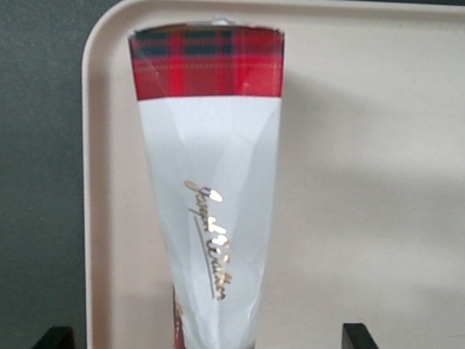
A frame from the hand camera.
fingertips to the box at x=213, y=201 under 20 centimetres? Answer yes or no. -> Yes.
